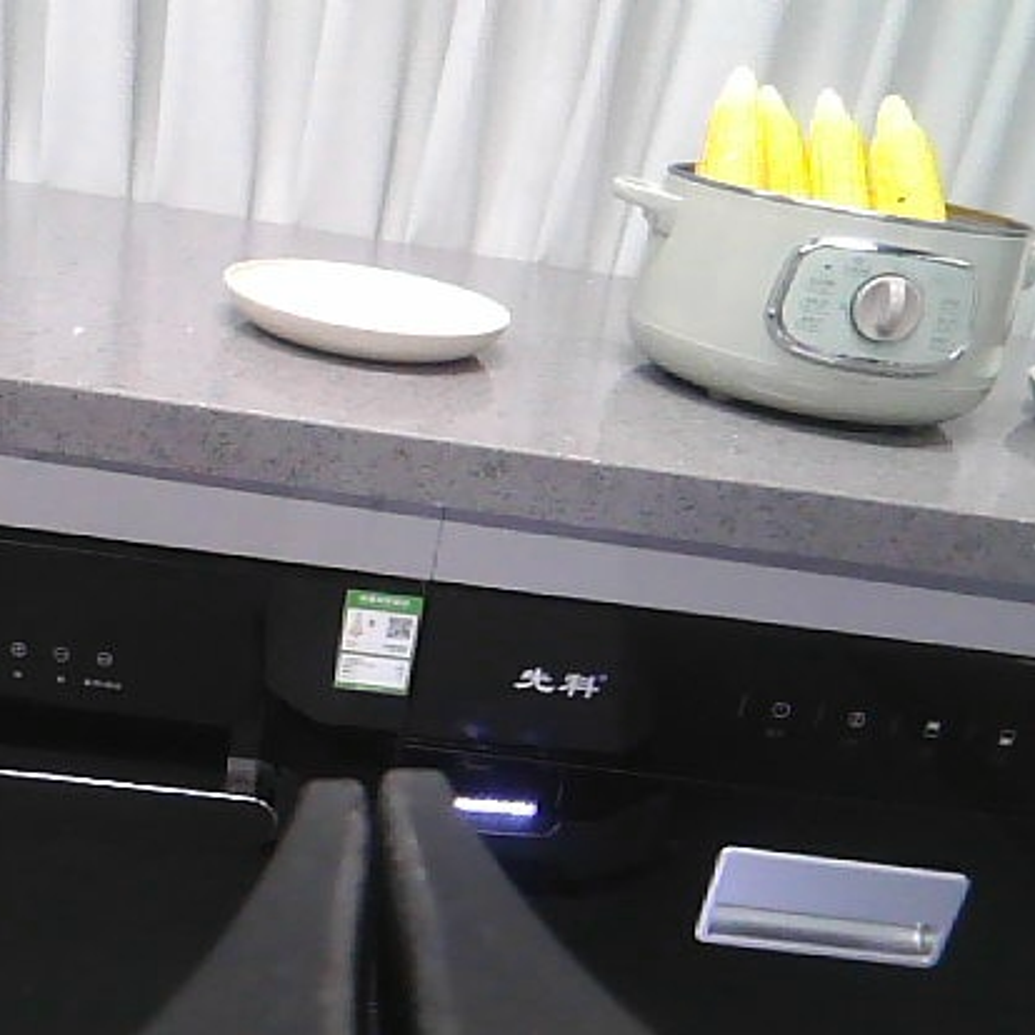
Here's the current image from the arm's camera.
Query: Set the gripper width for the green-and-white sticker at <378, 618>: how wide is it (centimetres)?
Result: Around 4.2 cm across.
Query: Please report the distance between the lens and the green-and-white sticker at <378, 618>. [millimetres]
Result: Around 714 mm.
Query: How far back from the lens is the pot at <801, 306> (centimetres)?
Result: Approximately 74.4 cm.
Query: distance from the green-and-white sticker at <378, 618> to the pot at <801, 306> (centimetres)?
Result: I get 31.4 cm.
